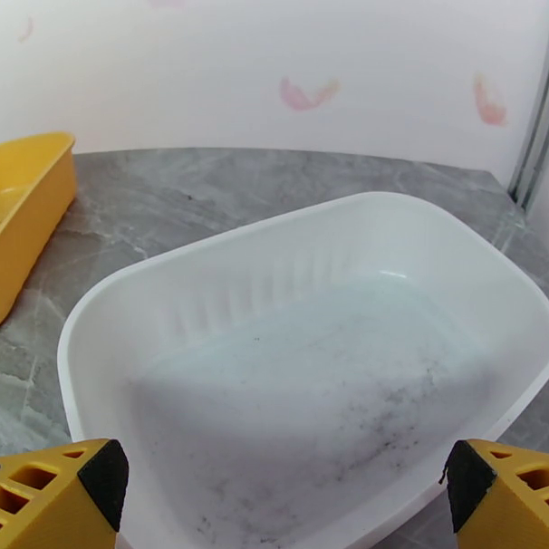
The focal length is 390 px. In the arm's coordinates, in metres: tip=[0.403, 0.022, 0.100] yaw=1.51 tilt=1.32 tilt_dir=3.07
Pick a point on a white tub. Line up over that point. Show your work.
White tub: at (320, 362)
Where the gripper would land: (277, 527)
Error right in the picture ≈ 0.024 m
Error up in the picture ≈ 0.099 m
Picture right, in the arm's axes = (cos(yaw), sin(yaw)) = (cos(1.51), sin(1.51)) = (0.061, 0.998)
Picture up, in the arm's axes = (-sin(yaw), cos(yaw)) = (-0.998, 0.061)
Move = error right × picture right + error up × picture up = 0.024 × (0.061, 0.998) + 0.099 × (-0.998, 0.061) = (-0.097, 0.030) m
Goal = tip + move = (0.403, 0.022) + (-0.097, 0.030) = (0.306, 0.052) m
Distance to move = √((-0.097)² + 0.030²) = 0.102 m
Lined up before moving (within 0.02 m)? 0.102 ≥ 0.02, so no
